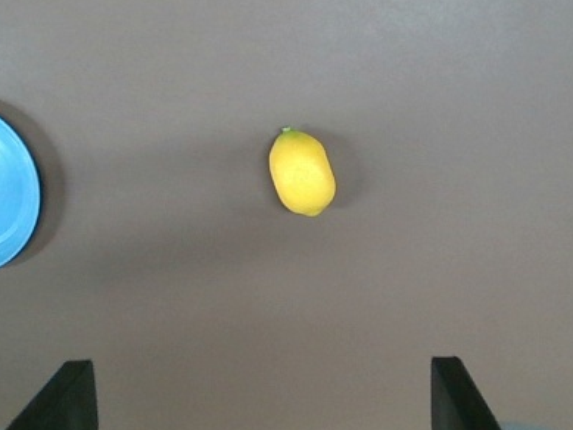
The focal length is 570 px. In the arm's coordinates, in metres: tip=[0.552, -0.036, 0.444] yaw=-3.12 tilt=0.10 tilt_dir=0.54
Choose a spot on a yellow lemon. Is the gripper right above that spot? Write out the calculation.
Yellow lemon: at (302, 173)
Where the gripper would land: (322, 152)
Offset right in the image ~ -0.017 m
Offset up in the image ~ -0.017 m
Image right, in the arm's axes = (cos(yaw), sin(yaw)) = (cos(-3.12), sin(-3.12)) = (-1.000, -0.022)
Image up, in the arm's axes = (-sin(yaw), cos(yaw)) = (0.022, -1.000)
Move = offset right * image right + offset up * image up = -0.017 * (-1.000, -0.022) + (-0.017) * (0.022, -1.000) = (0.017, 0.017) m
Goal = tip + move = (0.552, -0.036) + (0.017, 0.017) = (0.569, -0.019) m
Length of the move = sqrt(0.017**2 + 0.017**2) = 0.024 m
Lined up (within 0.02 m)? 0.024 >= 0.02, so no
